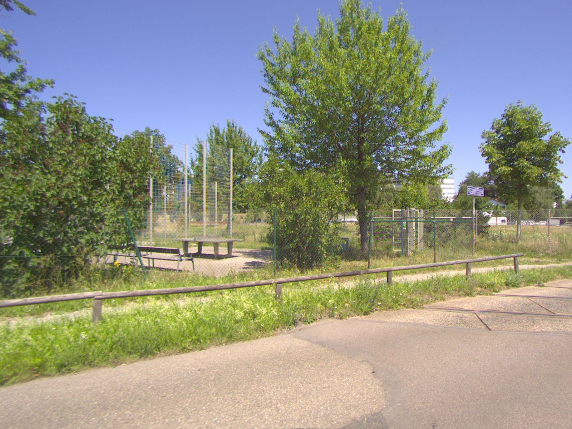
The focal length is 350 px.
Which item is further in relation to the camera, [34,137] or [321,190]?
[321,190]

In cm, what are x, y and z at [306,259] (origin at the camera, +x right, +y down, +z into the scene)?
(66, 134, 1088)

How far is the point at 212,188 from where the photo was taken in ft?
92.9

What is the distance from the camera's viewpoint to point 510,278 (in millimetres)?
8011

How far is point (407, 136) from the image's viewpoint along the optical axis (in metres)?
12.3

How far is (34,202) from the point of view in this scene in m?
6.52

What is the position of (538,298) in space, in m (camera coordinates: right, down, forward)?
(4.91, 1.57, 6.58)

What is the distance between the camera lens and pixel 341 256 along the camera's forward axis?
13.8 metres

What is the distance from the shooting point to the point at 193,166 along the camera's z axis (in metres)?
26.8

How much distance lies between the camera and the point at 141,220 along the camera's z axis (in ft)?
28.9

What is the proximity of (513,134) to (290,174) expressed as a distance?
12065mm

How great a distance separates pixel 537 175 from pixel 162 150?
25.5 m

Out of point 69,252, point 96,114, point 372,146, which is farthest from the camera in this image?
point 372,146

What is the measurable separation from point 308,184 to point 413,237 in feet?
33.2

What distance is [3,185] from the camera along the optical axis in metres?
6.27

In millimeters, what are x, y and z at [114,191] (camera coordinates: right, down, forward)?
(-4070, -527, 8593)

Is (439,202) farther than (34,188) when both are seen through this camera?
Yes

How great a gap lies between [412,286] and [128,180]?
22.4ft

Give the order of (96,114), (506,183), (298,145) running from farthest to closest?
1. (506,183)
2. (298,145)
3. (96,114)

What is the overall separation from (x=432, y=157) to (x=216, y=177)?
18.9m

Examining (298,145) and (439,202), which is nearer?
(298,145)

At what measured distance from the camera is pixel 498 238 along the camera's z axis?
16590mm

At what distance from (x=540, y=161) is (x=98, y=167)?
17.8m
